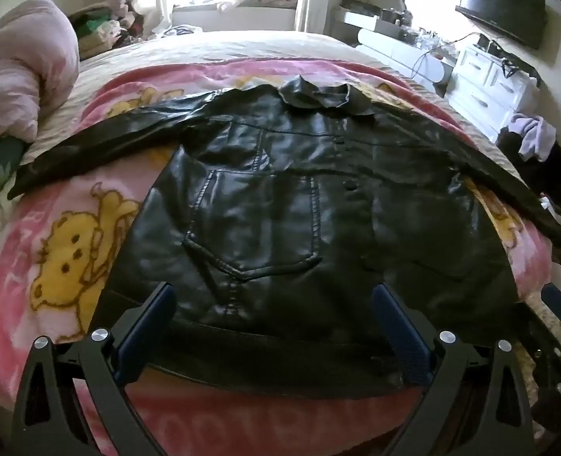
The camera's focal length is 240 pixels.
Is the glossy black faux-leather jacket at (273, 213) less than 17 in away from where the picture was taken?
yes
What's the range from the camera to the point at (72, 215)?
8.8 in
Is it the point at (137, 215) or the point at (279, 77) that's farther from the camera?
the point at (279, 77)
